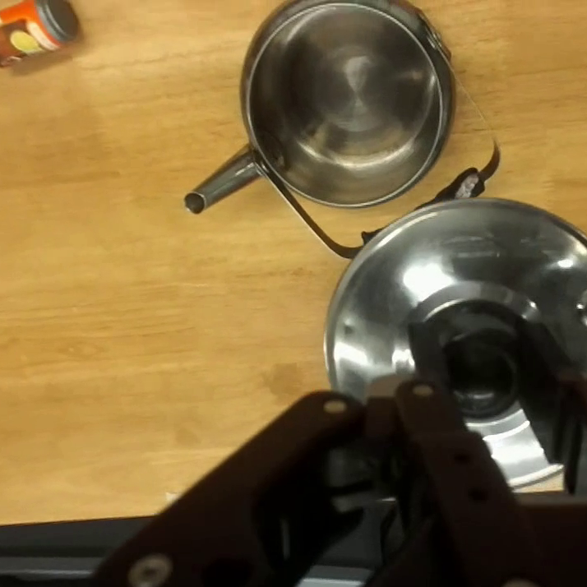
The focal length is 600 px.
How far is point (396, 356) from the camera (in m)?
0.19
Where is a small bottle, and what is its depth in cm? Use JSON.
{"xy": [19, 34], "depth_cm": 33.6}
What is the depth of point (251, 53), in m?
0.30
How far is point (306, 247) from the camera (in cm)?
42.1
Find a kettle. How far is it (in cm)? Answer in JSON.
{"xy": [348, 99], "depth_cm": 36.7}
